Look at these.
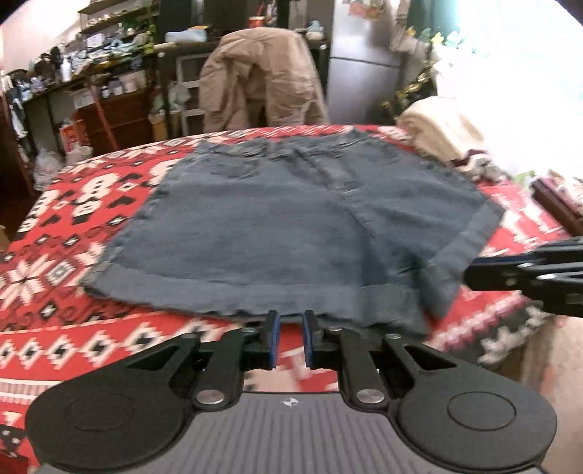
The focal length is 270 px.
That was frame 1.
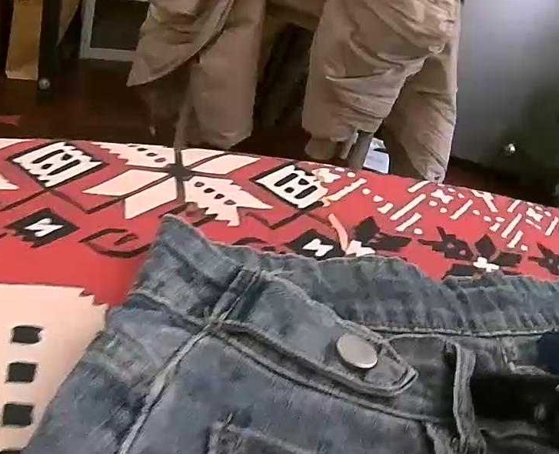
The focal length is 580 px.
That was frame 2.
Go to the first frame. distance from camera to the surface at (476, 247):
25.2 centimetres
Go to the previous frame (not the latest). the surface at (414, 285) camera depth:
20.7 centimetres
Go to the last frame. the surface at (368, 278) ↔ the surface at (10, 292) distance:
14.9 centimetres
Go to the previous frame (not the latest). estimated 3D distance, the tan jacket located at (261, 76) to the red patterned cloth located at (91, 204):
73.6 centimetres
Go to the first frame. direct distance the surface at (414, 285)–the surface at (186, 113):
117.2 centimetres
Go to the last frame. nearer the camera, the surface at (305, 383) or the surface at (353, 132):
the surface at (305, 383)
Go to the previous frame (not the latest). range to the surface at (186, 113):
101.6 centimetres
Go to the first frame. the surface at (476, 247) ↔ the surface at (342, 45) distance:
142.6 centimetres
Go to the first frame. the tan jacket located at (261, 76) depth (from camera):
77.2 centimetres
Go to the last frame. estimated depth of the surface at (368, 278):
24.8 centimetres
